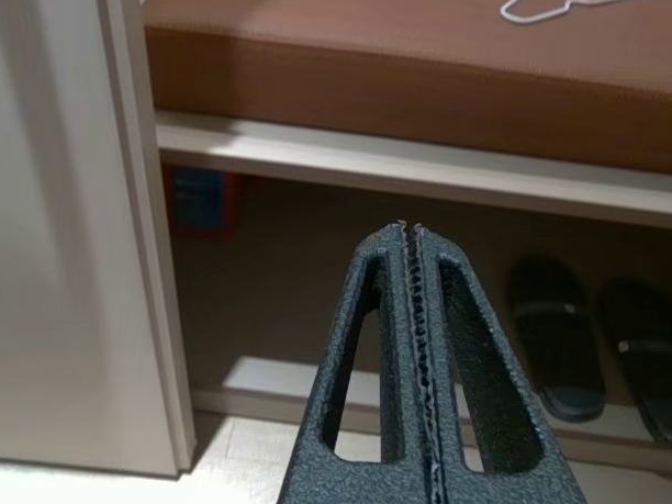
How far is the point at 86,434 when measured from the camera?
2.663 ft

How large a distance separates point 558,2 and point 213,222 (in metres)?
0.595

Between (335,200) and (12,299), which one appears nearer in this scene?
(12,299)

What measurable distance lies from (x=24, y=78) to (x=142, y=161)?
3.95 inches

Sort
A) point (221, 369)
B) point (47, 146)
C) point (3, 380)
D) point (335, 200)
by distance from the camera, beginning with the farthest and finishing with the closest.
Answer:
1. point (335, 200)
2. point (221, 369)
3. point (3, 380)
4. point (47, 146)

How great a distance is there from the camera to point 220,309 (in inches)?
39.58

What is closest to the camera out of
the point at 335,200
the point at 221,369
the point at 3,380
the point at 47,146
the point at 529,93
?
the point at 47,146

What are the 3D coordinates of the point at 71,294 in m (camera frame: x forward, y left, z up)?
(0.652, 0.245, -0.040)

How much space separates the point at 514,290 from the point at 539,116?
1.444 feet

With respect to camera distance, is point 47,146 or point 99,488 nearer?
point 47,146

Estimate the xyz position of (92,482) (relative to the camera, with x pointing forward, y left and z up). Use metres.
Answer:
(0.855, 0.301, -0.283)

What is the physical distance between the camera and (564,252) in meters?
1.126

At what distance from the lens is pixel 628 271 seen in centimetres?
109.7

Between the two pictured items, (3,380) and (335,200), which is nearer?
(3,380)

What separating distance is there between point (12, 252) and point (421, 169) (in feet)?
1.217

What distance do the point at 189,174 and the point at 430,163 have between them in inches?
18.64

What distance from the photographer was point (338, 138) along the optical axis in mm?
677

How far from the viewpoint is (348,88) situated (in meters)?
0.654

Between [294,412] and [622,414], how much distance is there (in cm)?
42.4

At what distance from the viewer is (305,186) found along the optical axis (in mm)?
1177

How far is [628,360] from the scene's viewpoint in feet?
3.077

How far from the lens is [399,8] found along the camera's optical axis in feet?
2.227

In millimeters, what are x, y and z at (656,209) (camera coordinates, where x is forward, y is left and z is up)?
(639, -286, 38)
